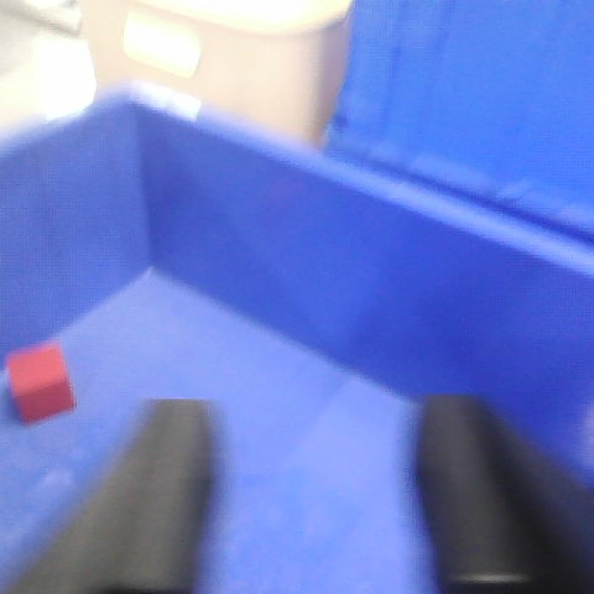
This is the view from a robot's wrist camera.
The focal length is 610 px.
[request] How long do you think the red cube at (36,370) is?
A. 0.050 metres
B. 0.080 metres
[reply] A
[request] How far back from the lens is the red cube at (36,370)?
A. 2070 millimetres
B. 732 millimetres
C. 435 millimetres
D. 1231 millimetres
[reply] C
